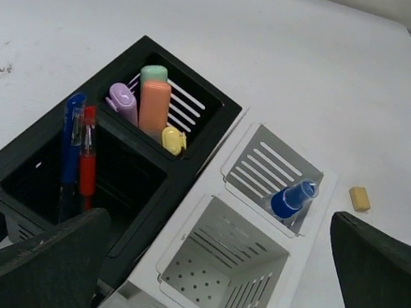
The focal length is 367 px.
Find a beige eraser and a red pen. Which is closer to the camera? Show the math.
Beige eraser: pixel (359, 198), depth: about 51.1 cm
Red pen: pixel (88, 155), depth: about 25.3 cm
Depths: 25.3 < 51.1
Answer: red pen
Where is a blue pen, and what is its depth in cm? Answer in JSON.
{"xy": [74, 143], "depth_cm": 24.4}
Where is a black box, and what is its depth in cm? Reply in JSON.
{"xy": [19, 179], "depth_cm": 22.9}
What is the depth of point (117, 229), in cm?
33.6
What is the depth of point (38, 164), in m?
0.242
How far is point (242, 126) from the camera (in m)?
0.312
